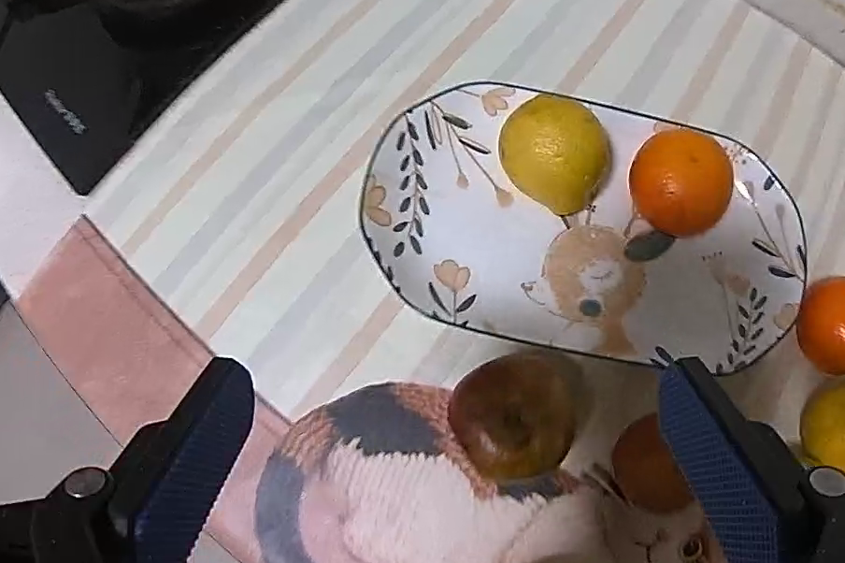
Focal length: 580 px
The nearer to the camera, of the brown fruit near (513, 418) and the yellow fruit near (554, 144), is the brown fruit.
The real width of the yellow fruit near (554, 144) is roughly 6.3 cm.
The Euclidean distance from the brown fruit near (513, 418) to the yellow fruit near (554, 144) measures 14.3 cm.
